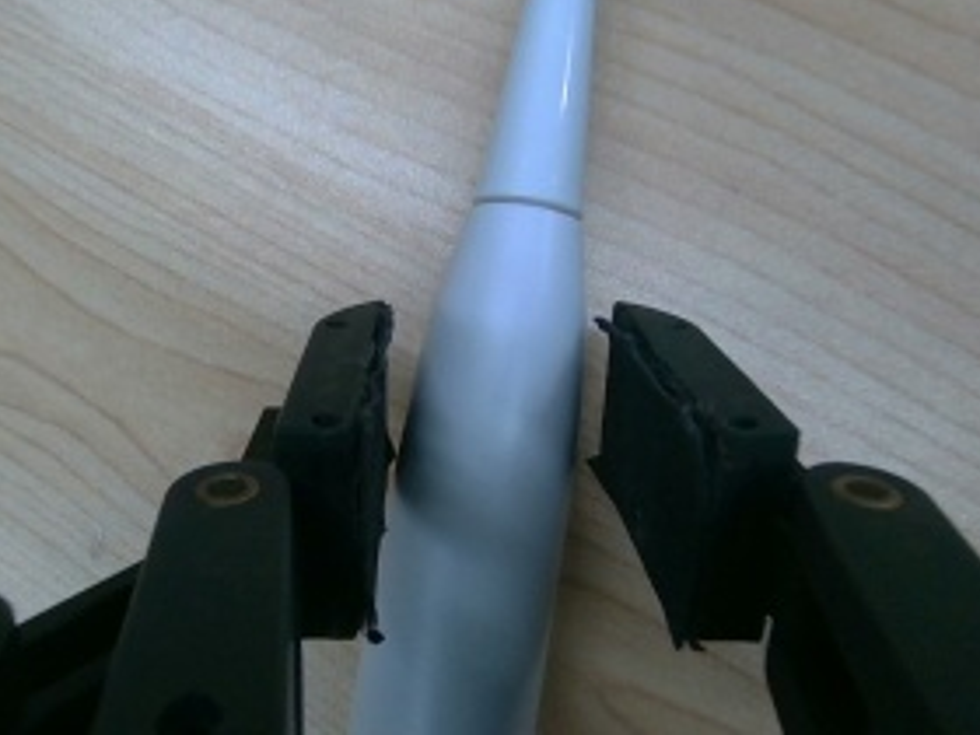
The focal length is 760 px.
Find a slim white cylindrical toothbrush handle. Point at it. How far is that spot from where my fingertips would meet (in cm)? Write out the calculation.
Where the fingertips would meet: at (492, 373), depth ~ 11.2 cm
Slim white cylindrical toothbrush handle: at (474, 547), depth ~ 8.6 cm
Forward = object depth - fingertip depth = 8.6 - 11.2 = -2.6 cm
Right of the fingertips ~ -0.4 cm
Down from the fingertips ~ 1.8 cm
Total distance = sqrt(forward**2 + right**2 + down**2) = sqrt((-2.6)**2 + (-0.4)**2 + 1.8**2) = 3.2 cm
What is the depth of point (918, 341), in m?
0.115
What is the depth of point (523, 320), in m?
0.090
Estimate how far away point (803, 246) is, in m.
0.117
